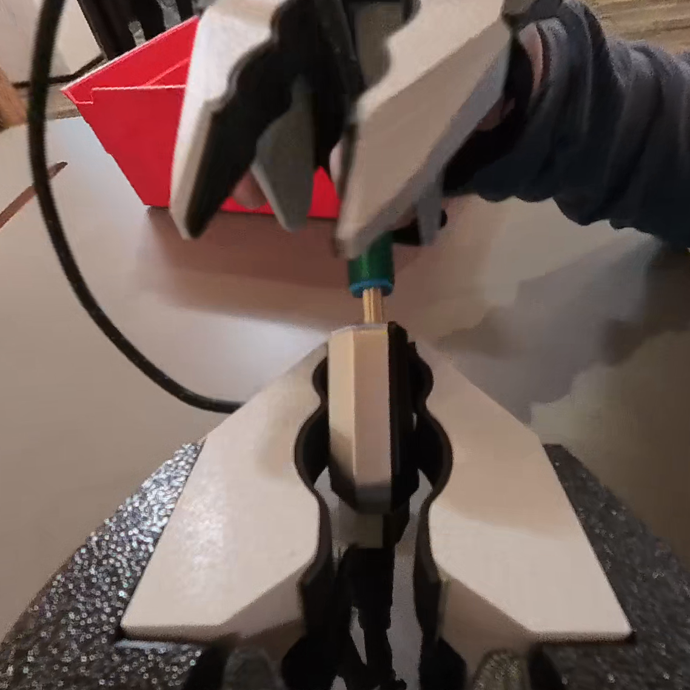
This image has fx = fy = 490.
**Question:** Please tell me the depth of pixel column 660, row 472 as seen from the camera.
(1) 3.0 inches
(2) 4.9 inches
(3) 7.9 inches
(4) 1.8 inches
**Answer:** (3)

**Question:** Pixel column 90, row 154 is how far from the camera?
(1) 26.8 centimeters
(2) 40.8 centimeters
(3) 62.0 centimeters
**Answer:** (3)

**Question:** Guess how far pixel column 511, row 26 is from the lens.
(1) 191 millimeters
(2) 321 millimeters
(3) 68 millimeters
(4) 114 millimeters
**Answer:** (4)

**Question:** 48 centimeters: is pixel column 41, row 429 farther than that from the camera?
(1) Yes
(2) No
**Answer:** (2)

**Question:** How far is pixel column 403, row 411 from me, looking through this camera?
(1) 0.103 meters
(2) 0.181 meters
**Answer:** (1)

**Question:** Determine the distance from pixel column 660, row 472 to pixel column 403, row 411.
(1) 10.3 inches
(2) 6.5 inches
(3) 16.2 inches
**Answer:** (2)

